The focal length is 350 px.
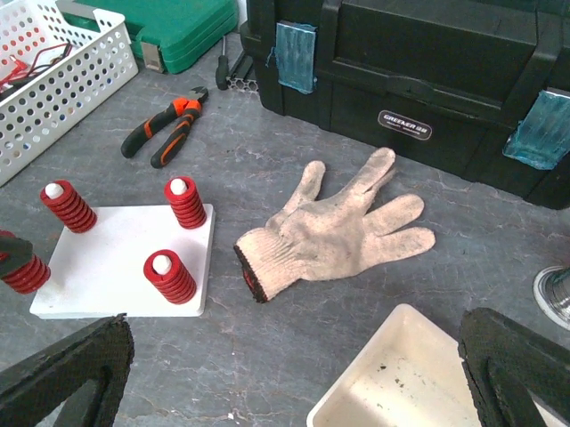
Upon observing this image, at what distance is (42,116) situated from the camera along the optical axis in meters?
0.444

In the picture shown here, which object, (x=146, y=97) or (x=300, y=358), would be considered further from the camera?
(x=146, y=97)

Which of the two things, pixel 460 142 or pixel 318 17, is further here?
pixel 460 142

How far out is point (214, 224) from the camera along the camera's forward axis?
387mm

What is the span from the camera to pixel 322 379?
29.5 cm

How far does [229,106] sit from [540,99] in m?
0.365

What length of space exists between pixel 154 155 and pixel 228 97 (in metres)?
0.155

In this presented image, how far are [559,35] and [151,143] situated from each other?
436 mm

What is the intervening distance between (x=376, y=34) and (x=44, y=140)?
42.7cm

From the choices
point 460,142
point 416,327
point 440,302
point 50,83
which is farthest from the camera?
point 50,83

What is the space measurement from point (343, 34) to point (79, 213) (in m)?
0.317

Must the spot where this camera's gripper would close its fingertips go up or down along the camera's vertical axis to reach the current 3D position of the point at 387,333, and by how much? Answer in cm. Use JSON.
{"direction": "down", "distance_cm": 5.1}

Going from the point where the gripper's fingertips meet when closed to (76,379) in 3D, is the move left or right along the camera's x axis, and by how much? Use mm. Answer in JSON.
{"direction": "left", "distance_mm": 44}

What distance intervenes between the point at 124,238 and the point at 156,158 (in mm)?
111

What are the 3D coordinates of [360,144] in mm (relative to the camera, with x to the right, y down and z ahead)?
(105, -91, 448)

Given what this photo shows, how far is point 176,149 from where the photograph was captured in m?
0.447

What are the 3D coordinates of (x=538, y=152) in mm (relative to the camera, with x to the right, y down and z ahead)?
(240, -58, 319)

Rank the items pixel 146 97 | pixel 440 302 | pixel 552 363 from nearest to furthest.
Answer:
pixel 552 363, pixel 440 302, pixel 146 97

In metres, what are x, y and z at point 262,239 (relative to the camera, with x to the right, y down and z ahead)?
(-0.016, 0.024, 0.346)

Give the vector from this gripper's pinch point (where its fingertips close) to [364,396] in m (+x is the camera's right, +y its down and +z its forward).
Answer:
(0.069, 0.113, 0.188)

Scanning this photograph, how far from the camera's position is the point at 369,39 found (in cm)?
33.1

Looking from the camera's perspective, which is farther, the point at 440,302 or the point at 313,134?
the point at 313,134

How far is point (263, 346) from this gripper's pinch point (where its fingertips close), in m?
0.233

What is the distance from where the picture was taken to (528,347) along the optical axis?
0.228 feet

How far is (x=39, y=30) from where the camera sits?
58.2 cm

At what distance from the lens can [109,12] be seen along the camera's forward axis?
0.502 metres

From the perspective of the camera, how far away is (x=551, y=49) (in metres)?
0.265
